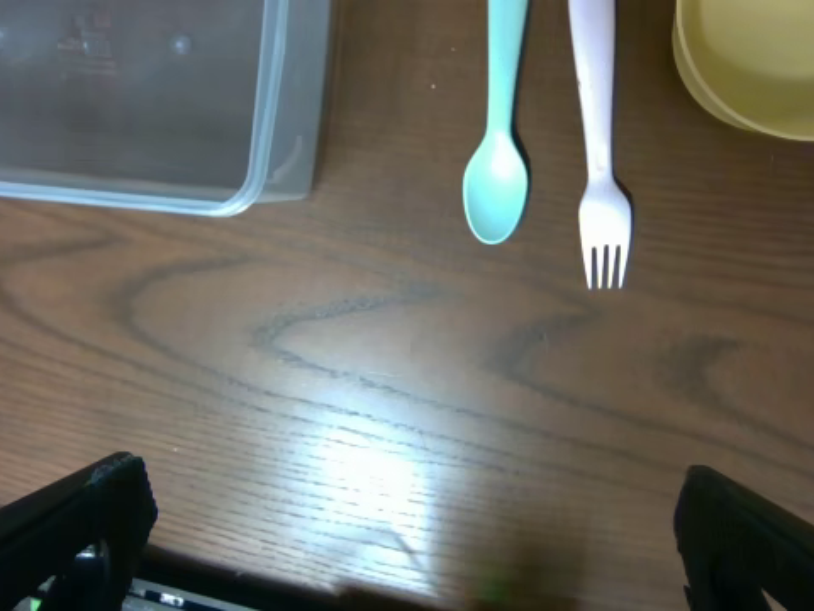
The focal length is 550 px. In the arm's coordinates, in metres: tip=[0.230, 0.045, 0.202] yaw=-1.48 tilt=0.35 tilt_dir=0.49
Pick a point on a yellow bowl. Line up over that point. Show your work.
Yellow bowl: pixel (804, 68)
Spot straight below the gripper: (462, 325)
Offset right in the picture ≈ 0.162 m
Offset up in the picture ≈ 0.130 m
Picture right, in the arm's axes = (cos(yaw), sin(yaw)) = (cos(-1.48), sin(-1.48)) = (0.091, -0.996)
Picture up, in the arm's axes = (-sin(yaw), cos(yaw)) = (0.996, 0.091)
Move = offset right × picture right + offset up × picture up = 0.162 × (0.091, -0.996) + 0.130 × (0.996, 0.091) = (0.144, -0.150) m
Goal = tip + move = (0.230, 0.045) + (0.144, -0.150) = (0.374, -0.105) m
Distance to move = √(0.144² + (-0.150)²) = 0.208 m
Lined up before the move (within 0.02 m)? 0.208 ≥ 0.02, so no
